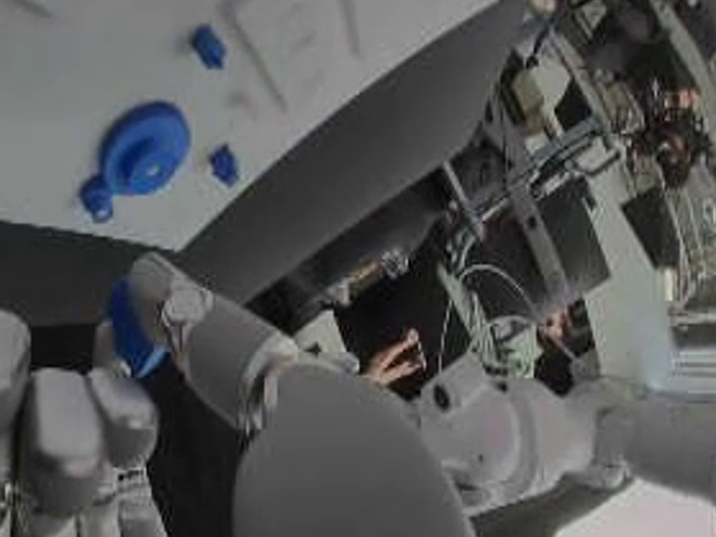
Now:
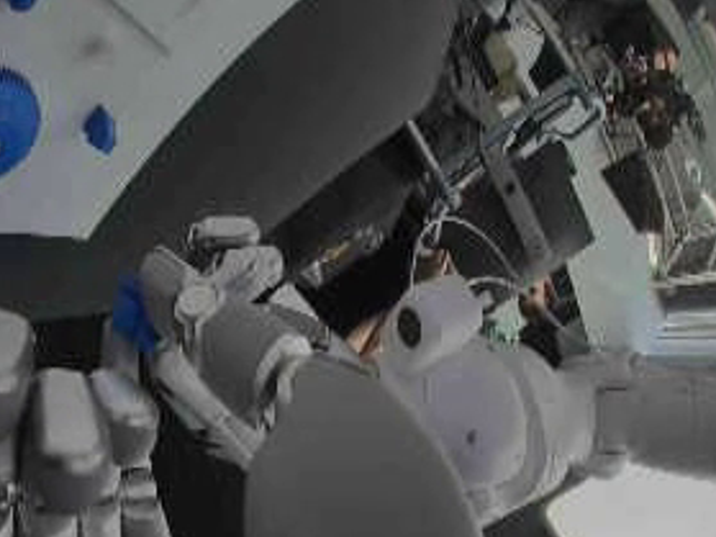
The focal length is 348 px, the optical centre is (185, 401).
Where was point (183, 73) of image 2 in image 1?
[291, 126]
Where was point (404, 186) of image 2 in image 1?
[432, 214]
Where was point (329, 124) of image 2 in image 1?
[383, 166]
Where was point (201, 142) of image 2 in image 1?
[284, 179]
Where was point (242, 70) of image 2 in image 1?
[330, 125]
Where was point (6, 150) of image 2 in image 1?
[161, 174]
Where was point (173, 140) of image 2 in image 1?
[265, 176]
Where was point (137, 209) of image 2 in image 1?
[221, 230]
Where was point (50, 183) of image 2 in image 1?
[169, 203]
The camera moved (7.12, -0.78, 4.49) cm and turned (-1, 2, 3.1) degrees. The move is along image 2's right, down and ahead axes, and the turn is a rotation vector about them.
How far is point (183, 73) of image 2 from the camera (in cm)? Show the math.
Same point in image 1: (291, 126)
Lens distortion: too large to triangulate
Depth ≈ 20.4 cm
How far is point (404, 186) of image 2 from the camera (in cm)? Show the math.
Same point in image 1: (432, 214)
Lens distortion: too large to triangulate
Depth ≈ 108.1 cm
